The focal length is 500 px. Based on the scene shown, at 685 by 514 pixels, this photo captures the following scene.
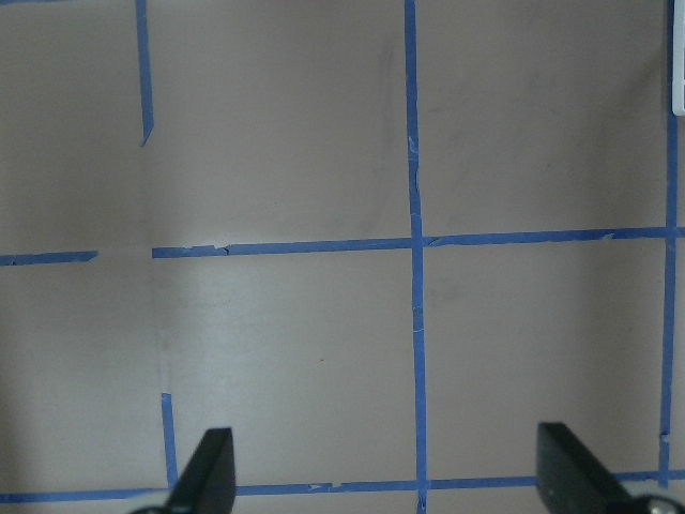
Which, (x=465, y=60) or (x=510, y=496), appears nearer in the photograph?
(x=465, y=60)

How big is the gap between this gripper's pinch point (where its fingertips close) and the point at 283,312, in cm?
32.2

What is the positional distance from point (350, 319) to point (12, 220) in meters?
0.333

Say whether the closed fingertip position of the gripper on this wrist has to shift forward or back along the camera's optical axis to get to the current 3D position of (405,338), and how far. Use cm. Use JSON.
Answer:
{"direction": "forward", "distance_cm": 31.6}

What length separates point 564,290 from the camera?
0.470m

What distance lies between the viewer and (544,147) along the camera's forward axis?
1.498 feet

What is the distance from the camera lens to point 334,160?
0.459 m

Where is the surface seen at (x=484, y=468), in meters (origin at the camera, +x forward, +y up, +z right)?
(0.488, -0.208, 0.137)

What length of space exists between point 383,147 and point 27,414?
0.433m

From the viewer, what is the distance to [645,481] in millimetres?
487

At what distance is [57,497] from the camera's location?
19.50 inches

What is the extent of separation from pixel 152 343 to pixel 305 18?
33.4cm

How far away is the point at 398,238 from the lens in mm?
466

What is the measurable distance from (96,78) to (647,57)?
500mm

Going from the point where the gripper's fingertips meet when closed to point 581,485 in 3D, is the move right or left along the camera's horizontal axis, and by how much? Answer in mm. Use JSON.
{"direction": "right", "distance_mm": 44}

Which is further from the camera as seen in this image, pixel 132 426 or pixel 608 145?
pixel 132 426

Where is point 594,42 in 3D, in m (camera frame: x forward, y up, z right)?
(0.447, 0.194, 0.225)

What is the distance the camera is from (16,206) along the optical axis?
0.466m

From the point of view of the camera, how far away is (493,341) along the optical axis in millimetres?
475

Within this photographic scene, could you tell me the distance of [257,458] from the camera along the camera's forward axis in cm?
48.9

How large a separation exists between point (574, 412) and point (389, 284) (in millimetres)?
220

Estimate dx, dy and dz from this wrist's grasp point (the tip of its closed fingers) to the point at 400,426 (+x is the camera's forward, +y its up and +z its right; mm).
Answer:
(325, -108, 43)

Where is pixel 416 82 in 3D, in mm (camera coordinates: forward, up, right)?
(452, 158, 65)

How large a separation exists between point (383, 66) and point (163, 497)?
466 mm
